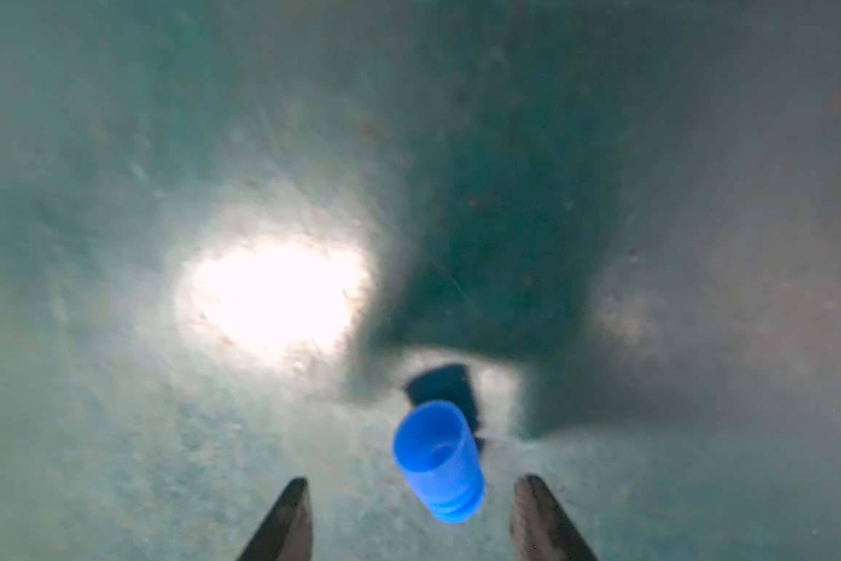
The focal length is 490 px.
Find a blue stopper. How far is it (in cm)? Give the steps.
Pixel: (436, 449)
Edge pixels: (415, 408), (469, 516)
Apparent span = sqrt((469 - 415)**2 + (516 - 408)**2) = 121 px
Physical span ~ 2.6 cm
Depth = focal length * physical span / apparent span = 490 * 2.6 / 121 = 10.5 cm
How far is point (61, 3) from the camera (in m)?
0.086
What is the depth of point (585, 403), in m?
0.099
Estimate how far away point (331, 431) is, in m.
0.113
